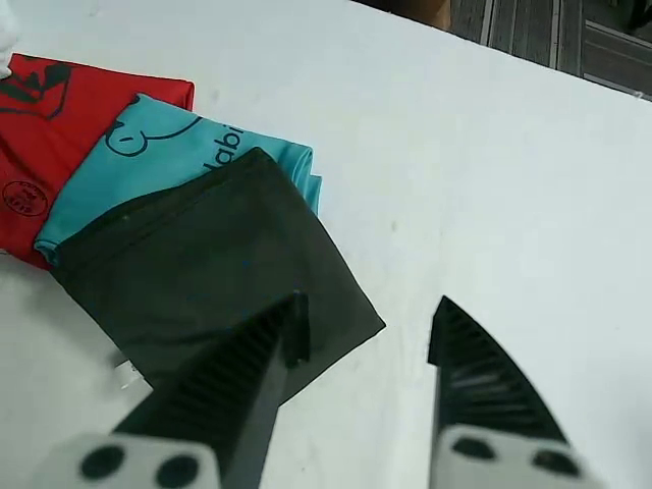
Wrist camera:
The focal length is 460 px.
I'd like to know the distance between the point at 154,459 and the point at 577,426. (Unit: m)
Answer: 0.366 meters.
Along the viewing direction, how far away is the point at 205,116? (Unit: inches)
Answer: 15.3 inches.
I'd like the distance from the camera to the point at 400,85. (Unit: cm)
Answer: 43.1 centimeters.
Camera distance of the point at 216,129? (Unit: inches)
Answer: 9.9 inches.
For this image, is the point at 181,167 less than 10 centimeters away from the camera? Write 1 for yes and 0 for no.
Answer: 0
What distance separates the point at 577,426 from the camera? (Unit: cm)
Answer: 35.3 centimeters.
